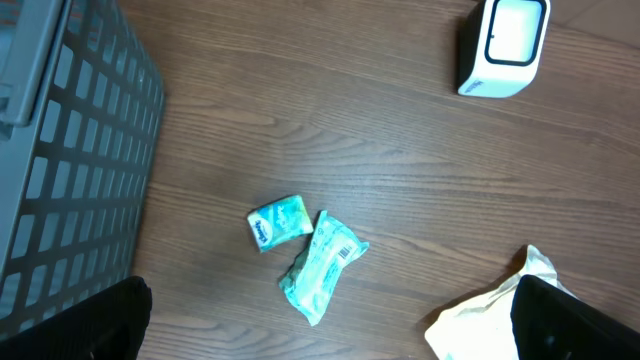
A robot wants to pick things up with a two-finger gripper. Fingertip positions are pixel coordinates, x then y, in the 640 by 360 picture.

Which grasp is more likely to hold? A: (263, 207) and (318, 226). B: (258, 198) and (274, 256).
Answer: B

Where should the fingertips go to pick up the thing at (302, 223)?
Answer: [[270, 196], [290, 245]]

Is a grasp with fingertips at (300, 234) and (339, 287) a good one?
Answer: No

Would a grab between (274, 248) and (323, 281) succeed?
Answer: No

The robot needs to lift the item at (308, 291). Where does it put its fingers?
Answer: [[295, 248], [342, 281]]

